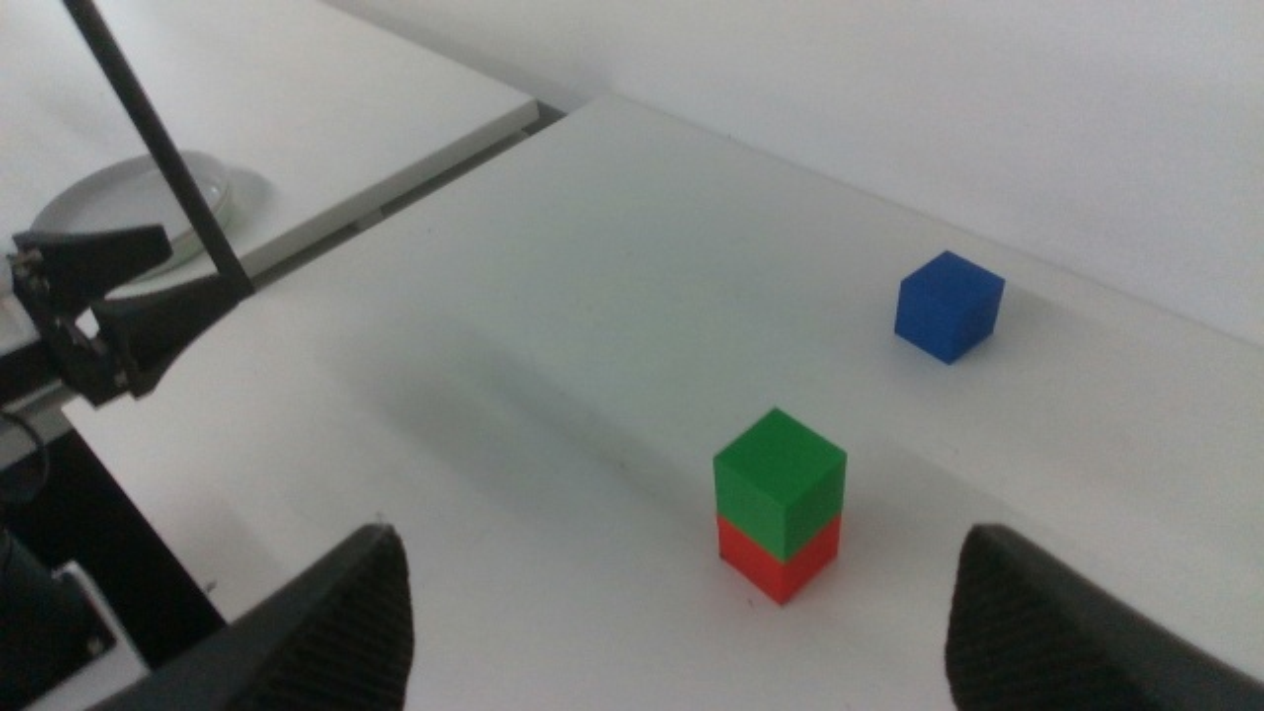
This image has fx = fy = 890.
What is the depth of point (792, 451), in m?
0.459
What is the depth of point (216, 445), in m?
0.641
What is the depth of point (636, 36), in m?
0.897
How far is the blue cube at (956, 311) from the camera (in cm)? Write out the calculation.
Actual span: about 7.4 cm
Edge pixels: (902, 284), (992, 329)
Span in pixels = sqrt((992 - 902)^2 + (329 - 284)^2) = 101 px
Distance from the camera = focal length * actual span / span in pixels = 890 * 7.4 / 101 = 65.2 cm
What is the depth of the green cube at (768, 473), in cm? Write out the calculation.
Actual span: about 7.1 cm
Edge pixels: (730, 444), (831, 521)
Span in pixels = sqrt((831 - 730)^2 + (521 - 444)^2) = 127 px
Distance from the camera = focal length * actual span / span in pixels = 890 * 7.1 / 127 = 49.8 cm
